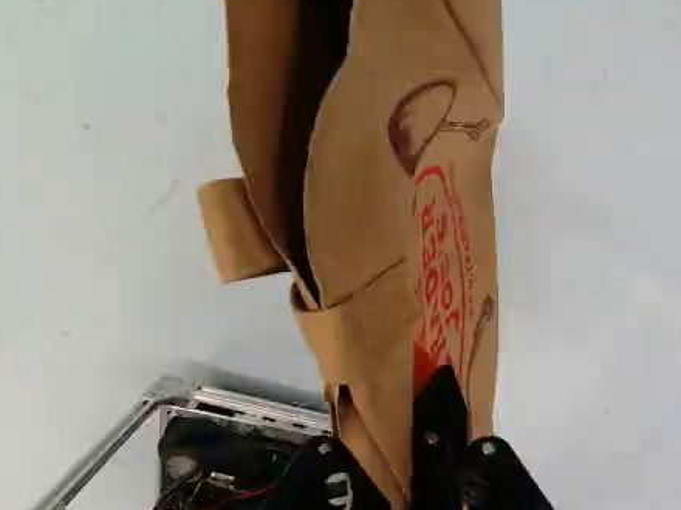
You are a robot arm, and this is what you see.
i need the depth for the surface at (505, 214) ~533 millimeters
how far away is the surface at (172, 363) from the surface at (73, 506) ~497 millimeters
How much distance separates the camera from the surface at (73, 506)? ~870 millimeters
